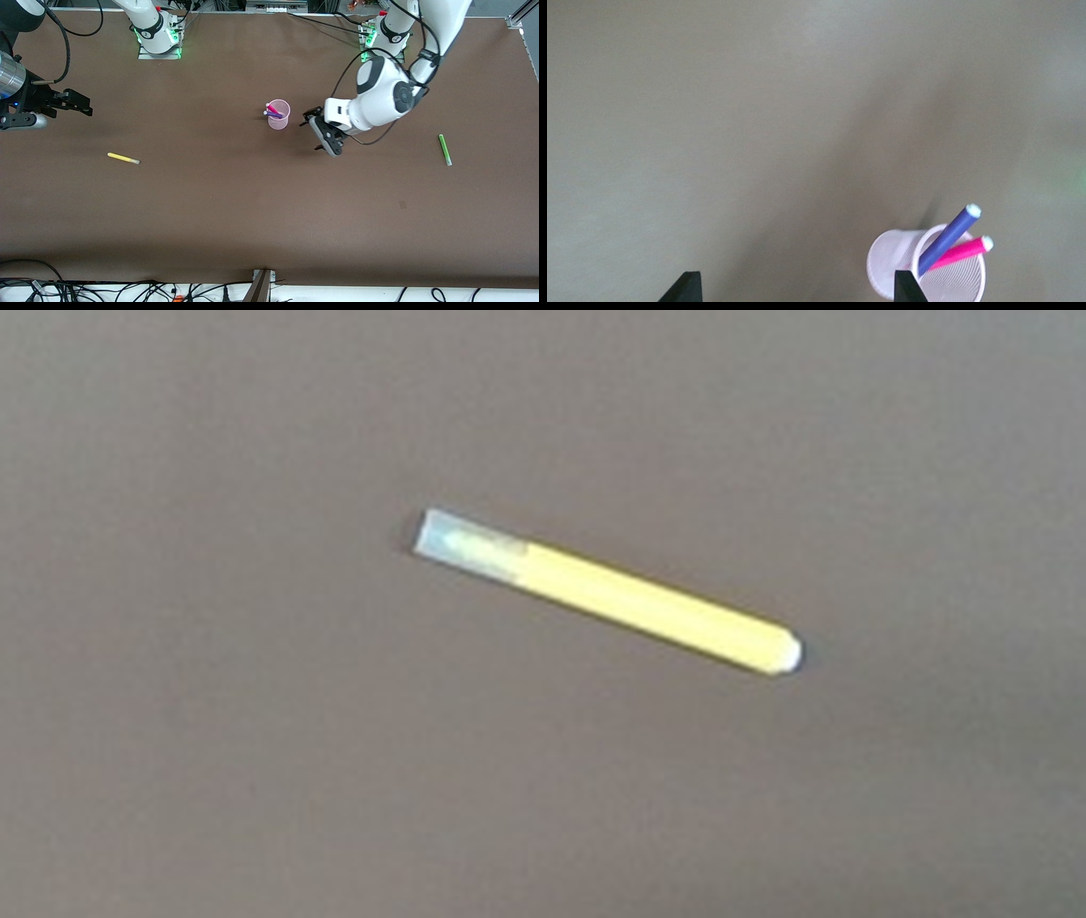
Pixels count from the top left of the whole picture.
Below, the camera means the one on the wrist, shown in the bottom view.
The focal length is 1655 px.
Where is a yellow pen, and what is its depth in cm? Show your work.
Location: (610, 601)
Opposite edges: (410, 525), (800, 660)
Size in pixels = √((800 − 410)² + (660 − 525)²) = 413 px
Physical size ≈ 13.7 cm
Distance from the camera = focal length × physical size ÷ size in pixels = 1655 × 13.7 ÷ 413 = 54.9 cm
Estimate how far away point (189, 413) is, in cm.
54.2
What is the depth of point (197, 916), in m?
0.579
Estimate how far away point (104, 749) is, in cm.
56.7
